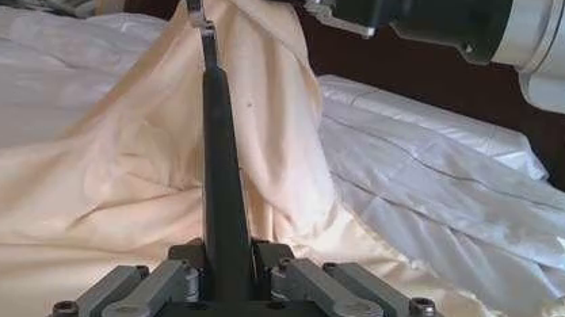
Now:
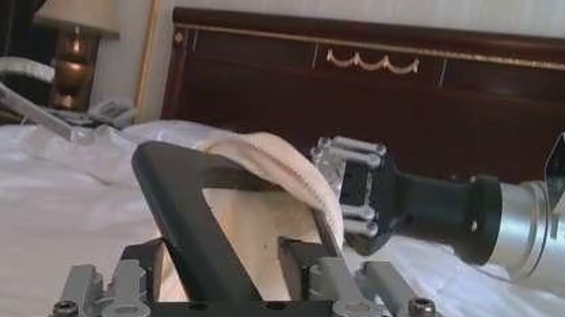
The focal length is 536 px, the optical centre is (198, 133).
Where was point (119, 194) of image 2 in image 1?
[91, 76]
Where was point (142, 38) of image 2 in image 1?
out of view
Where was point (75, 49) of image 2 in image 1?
out of view
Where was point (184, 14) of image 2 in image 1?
out of view
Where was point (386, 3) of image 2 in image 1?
out of view
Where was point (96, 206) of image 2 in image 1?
[69, 86]
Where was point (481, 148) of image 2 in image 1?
[435, 61]
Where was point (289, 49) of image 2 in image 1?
out of view
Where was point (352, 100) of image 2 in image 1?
hidden
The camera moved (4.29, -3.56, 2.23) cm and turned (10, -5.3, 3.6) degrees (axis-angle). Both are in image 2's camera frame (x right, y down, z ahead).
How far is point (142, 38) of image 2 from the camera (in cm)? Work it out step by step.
Same point in image 1: out of view, so can't triangulate
Depth ≈ 274.3 cm
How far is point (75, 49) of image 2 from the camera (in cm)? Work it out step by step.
Same point in image 1: out of view, so can't triangulate
Depth ≈ 269.3 cm
